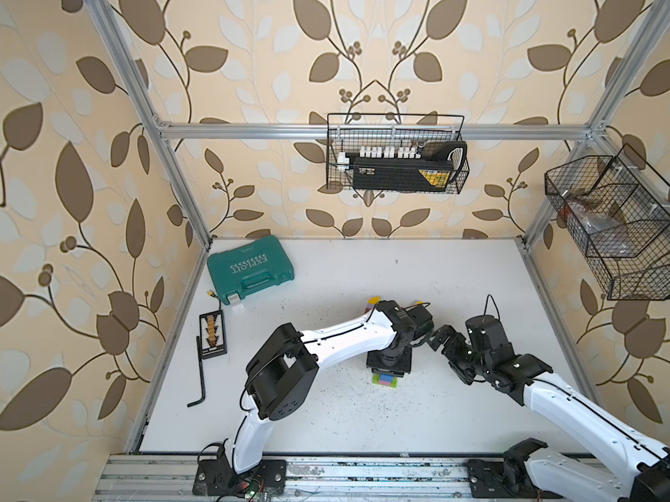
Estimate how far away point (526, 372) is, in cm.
58.8
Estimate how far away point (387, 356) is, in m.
0.719
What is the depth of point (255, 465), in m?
0.652
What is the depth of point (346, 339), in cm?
55.2
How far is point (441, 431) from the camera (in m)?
0.842
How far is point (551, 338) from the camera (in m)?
0.988
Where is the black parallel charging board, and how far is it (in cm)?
(215, 334), 97.2 cm
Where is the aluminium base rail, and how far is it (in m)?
(381, 490), 0.744 m
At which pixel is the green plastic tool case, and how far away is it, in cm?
(240, 273), 107.3 cm
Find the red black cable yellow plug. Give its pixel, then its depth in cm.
(220, 308), 103.3 cm
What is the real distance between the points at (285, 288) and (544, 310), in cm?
81.1
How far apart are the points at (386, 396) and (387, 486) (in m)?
0.201
